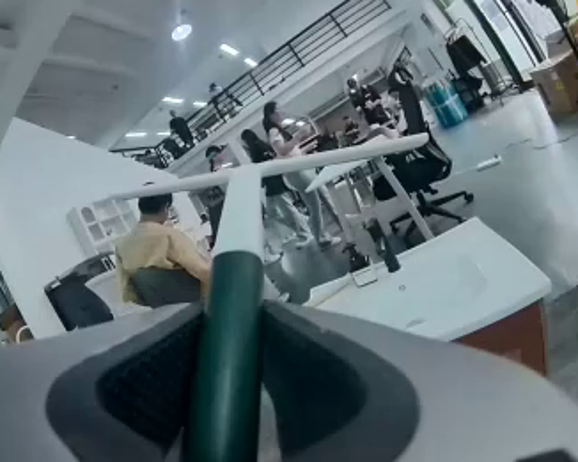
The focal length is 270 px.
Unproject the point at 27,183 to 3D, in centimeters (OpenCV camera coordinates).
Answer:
(-306.8, -42.0, 220.9)

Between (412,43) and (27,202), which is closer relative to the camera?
(27,202)

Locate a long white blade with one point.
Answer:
(279, 165)

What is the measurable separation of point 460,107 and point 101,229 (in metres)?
6.224

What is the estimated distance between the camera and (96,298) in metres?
1.946

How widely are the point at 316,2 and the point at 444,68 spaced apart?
328.0 cm

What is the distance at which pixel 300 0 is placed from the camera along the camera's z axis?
194.24 inches

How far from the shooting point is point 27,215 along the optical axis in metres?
2.079

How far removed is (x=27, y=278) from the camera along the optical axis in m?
1.835

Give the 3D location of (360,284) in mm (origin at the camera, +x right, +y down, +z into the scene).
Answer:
(226, 169, 863)

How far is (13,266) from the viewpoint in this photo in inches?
67.78

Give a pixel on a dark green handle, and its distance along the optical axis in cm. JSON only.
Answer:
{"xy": [222, 399], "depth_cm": 8.8}

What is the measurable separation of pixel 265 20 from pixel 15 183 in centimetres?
629.3

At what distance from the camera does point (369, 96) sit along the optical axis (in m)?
4.358

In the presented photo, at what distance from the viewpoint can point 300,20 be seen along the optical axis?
16.979 feet

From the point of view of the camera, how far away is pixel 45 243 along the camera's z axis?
7.231ft

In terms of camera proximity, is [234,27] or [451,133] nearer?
[451,133]

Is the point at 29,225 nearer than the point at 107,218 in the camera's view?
Yes

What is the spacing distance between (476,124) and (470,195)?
2.581m
